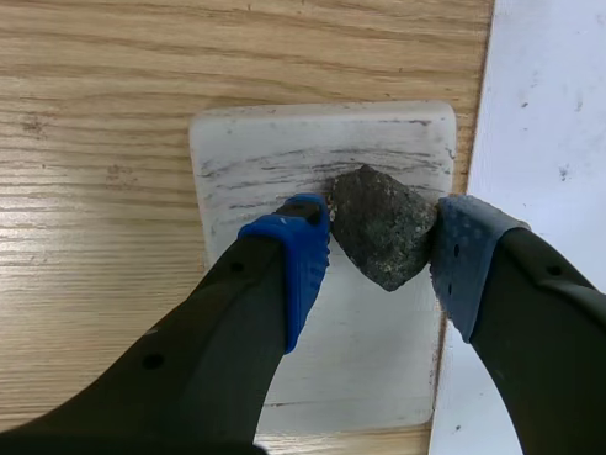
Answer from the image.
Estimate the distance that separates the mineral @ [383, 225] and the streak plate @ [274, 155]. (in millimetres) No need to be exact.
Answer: My estimate is 35 mm.
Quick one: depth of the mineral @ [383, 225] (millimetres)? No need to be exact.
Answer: 128 mm, roughly.
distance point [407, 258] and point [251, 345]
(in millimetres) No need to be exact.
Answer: Straight line: 52 mm.
